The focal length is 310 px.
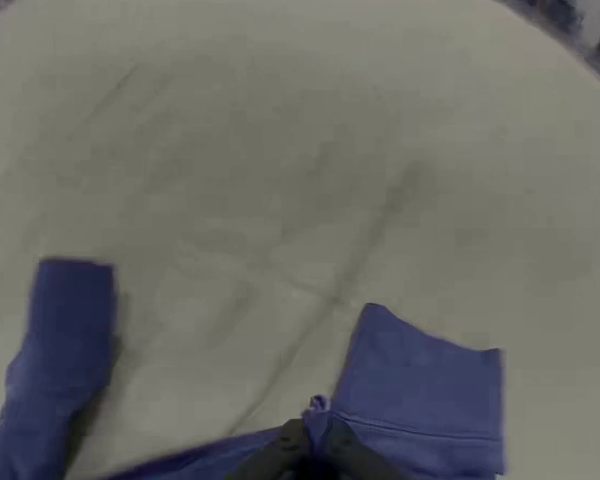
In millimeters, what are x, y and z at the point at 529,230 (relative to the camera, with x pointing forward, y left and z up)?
(178, -160, 14)

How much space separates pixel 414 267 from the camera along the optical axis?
0.155 metres

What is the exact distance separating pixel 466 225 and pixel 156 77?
23.9 cm

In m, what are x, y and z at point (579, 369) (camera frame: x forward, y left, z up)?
(0.136, -0.190, -0.077)

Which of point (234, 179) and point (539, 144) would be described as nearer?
point (234, 179)

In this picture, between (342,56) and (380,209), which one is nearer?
(380,209)

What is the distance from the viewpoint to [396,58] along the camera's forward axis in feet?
0.807

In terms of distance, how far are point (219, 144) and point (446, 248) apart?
142mm

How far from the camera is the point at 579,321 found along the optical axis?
152 mm

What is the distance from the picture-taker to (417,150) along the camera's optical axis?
0.192 meters

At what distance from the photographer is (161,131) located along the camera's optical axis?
0.174 m

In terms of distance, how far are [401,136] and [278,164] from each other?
0.088 m

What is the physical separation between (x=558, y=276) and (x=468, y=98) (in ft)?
0.555

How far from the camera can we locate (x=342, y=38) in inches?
9.87

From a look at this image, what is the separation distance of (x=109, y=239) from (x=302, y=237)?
10.3 centimetres

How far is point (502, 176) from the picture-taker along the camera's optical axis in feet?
0.643

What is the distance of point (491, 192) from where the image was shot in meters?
0.186

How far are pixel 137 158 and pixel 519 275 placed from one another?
0.795 feet

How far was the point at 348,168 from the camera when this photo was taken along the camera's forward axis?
0.177 m

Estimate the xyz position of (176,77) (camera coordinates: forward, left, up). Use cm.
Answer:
(20.0, 9.0, 12.3)

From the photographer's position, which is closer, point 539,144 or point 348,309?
point 348,309
